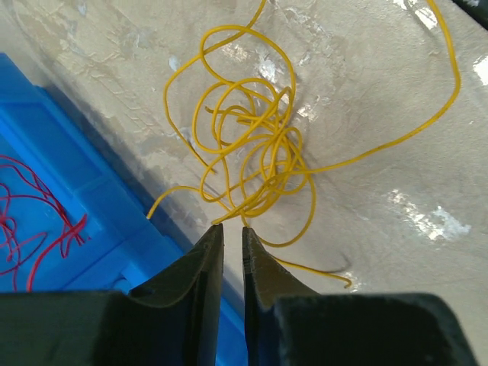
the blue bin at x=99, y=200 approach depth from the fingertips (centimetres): 4
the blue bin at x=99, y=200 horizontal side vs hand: left
